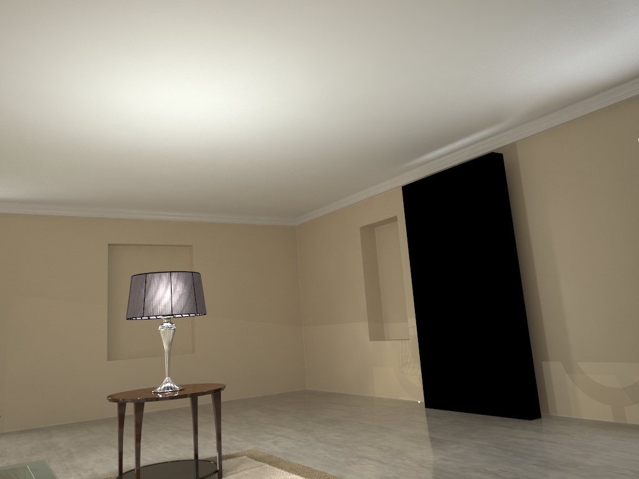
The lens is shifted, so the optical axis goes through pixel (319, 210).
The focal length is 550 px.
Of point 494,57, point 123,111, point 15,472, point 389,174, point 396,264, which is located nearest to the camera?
point 494,57

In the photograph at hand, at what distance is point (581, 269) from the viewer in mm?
4203

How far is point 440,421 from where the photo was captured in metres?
4.44

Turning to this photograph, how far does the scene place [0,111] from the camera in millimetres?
3695

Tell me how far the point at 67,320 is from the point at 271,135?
3.40 m

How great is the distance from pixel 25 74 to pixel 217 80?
1.10 metres

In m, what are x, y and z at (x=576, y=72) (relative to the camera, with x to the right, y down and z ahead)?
(1.73, -0.93, 3.72)

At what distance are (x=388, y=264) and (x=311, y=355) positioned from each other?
184 cm

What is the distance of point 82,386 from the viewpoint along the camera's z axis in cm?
603

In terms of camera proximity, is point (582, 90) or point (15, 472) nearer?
point (582, 90)

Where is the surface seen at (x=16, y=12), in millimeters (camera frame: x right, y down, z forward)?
(-1440, -937, 2627)

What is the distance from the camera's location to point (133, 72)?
329cm

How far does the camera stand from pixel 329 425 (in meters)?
4.61

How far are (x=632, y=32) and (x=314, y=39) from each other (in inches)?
73.5

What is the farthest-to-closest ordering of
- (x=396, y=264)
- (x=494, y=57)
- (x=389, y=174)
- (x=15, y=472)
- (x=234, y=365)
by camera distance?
(x=234, y=365) → (x=396, y=264) → (x=389, y=174) → (x=15, y=472) → (x=494, y=57)

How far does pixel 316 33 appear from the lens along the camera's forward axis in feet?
9.86

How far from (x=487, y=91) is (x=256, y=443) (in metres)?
3.08

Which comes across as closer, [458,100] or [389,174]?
[458,100]

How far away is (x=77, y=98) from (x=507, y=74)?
2.84m

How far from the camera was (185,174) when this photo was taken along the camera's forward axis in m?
5.43

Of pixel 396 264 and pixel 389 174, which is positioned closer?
pixel 389 174

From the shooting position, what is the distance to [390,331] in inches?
252

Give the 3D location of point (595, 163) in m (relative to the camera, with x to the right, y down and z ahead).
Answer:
(2.07, -0.35, 4.15)
